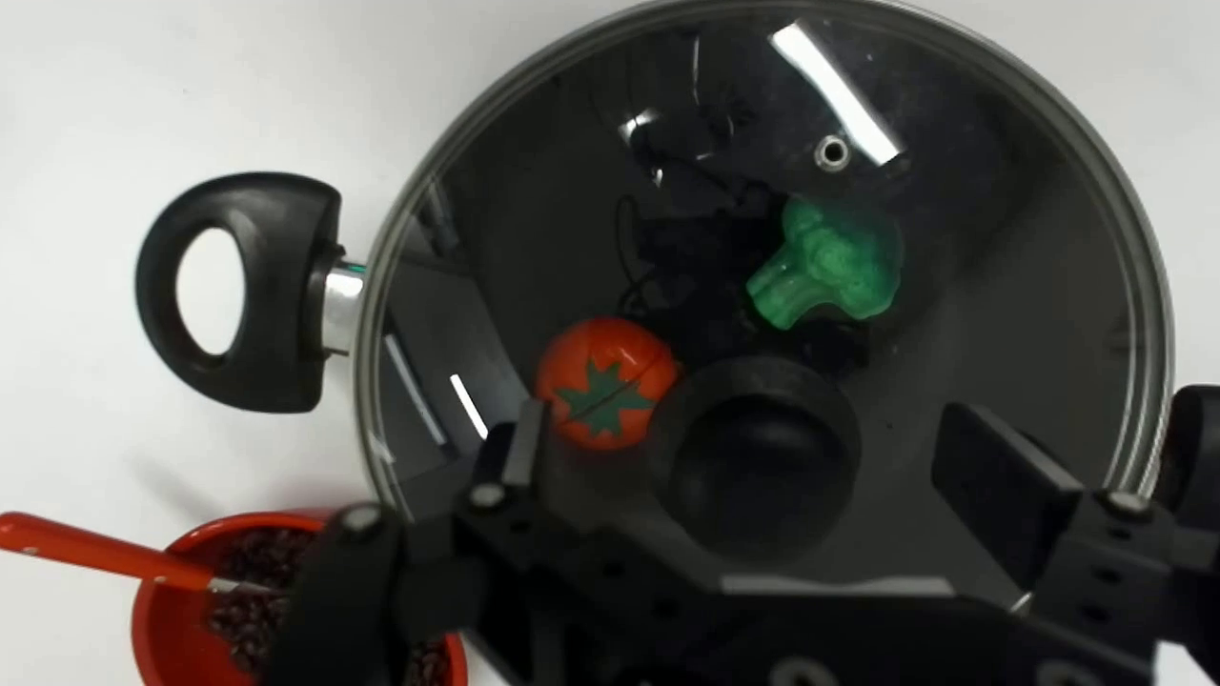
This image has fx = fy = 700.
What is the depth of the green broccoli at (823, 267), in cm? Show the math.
Physical span ≈ 5.0 cm
Opposite edges: (768, 260), (899, 277)
Span in pixels = √((899 - 768)² + (277 - 260)²) = 132 px
Distance from the camera = focal length × physical span / span in pixels = 700 × 5.0 / 132 = 26.5 cm
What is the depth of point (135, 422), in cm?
36.2
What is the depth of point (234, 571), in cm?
35.8
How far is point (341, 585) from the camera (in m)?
0.093
